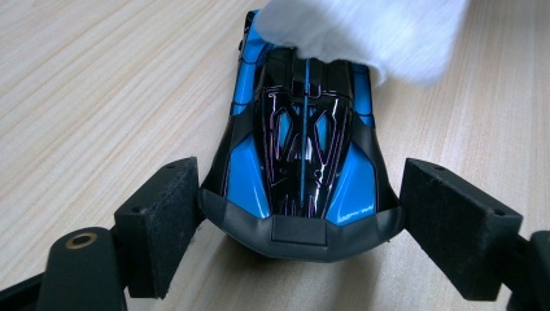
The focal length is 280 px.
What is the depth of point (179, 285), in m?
0.110
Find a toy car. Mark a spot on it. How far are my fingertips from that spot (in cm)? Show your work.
Where the fingertips would meet: at (299, 174), depth ≈ 11.4 cm
Toy car: at (296, 195), depth ≈ 8.8 cm
Ahead = object depth − fingertip depth = 8.8 − 11.4 = -2.6 cm
Right of the fingertips ≈ -0.3 cm
Down from the fingertips ≈ 0.5 cm
Distance = √(ahead² + right² + down²) = √((-2.6)² + (-0.3)² + 0.5²) = 2.7 cm
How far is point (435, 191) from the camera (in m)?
0.075
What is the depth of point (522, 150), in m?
0.143
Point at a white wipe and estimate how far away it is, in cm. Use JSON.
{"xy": [336, 33], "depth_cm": 11.7}
